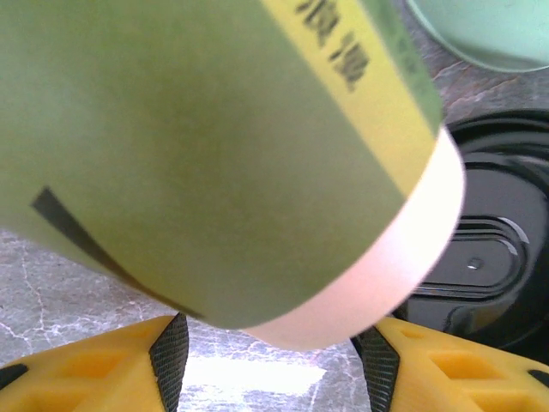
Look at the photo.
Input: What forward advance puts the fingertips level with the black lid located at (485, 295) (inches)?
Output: 1.1 inches
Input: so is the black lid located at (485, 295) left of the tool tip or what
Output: nope
